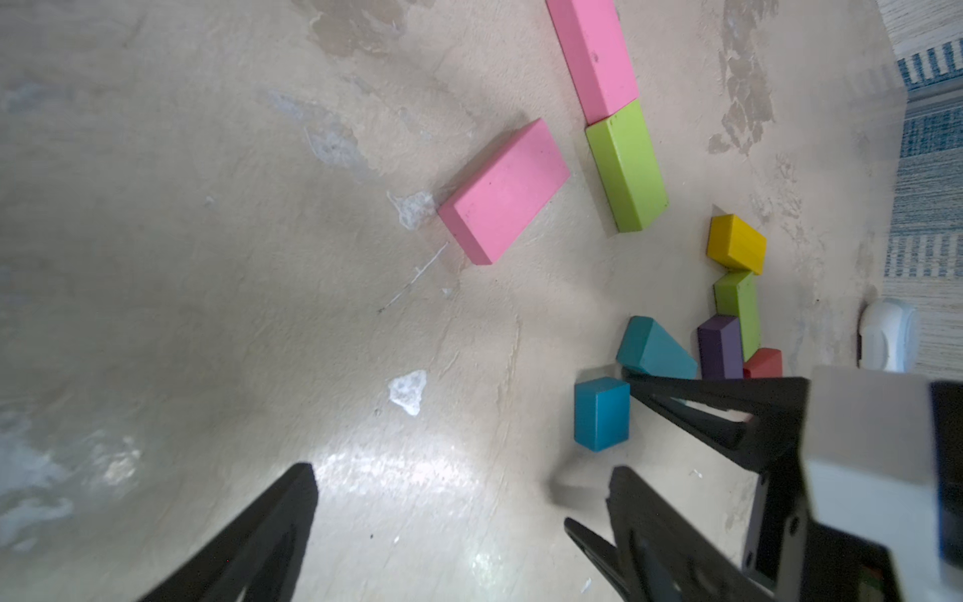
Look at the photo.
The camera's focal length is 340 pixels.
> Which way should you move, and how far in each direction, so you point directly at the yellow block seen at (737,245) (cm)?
right by 19.3 centimeters; up by 0.8 centimeters
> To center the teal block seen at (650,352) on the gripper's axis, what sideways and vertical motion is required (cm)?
right by 10.5 centimeters; down by 2.7 centimeters
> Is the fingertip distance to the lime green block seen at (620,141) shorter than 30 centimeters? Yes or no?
yes
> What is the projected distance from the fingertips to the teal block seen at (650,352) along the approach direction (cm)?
9.4 centimeters
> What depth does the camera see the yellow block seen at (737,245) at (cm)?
23.9 centimeters
